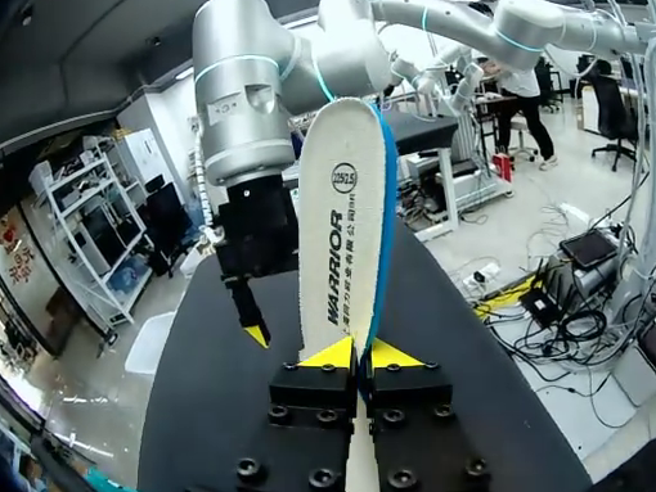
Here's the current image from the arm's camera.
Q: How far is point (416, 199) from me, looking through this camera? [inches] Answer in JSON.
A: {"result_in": 83.6}
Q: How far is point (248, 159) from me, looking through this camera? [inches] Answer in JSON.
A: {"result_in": 9.1}
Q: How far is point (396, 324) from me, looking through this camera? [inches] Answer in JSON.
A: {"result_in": 16.5}
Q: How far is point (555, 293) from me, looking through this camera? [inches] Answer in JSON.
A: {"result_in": 34.0}
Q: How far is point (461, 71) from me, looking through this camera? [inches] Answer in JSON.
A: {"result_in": 53.6}
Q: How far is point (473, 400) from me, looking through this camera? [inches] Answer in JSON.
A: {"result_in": 10.4}
